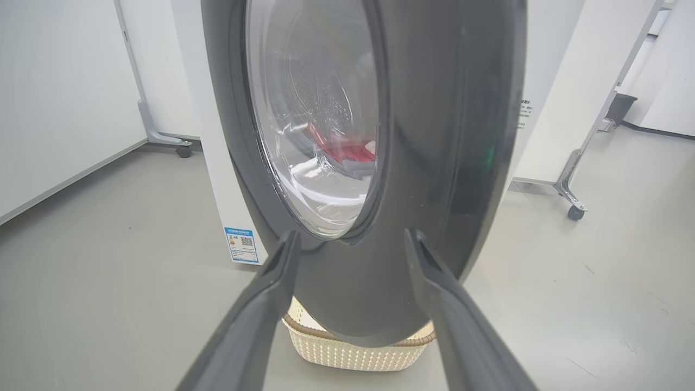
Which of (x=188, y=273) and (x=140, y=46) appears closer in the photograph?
(x=188, y=273)

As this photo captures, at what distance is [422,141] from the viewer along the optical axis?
11.8 centimetres

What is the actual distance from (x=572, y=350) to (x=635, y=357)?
0.503ft

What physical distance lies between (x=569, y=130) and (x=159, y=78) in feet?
5.143

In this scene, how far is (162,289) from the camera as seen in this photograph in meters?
0.595

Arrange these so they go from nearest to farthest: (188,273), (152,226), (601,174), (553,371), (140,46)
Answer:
1. (553,371)
2. (188,273)
3. (152,226)
4. (140,46)
5. (601,174)

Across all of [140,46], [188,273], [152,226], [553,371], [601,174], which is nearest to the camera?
[553,371]

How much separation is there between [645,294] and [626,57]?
0.747 metres

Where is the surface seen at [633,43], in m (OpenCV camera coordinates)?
(0.911, -0.527, 0.784)

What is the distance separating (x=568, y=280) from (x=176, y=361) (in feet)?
3.206

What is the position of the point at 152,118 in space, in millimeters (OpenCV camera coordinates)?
(-827, -379, 1093)

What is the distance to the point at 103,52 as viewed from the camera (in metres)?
0.842

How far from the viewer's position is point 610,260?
2.695 ft

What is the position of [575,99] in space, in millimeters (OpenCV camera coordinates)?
(797, -382, 904)

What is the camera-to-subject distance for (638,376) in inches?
20.17

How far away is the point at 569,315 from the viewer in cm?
63.6

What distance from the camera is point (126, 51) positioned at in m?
0.924

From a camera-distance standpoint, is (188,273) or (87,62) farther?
(87,62)

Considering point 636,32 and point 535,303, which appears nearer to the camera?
point 535,303

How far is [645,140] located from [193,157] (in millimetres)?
3474

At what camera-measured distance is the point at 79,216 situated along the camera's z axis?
765mm

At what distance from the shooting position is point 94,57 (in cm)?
81.2

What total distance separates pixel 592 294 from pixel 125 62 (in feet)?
5.521
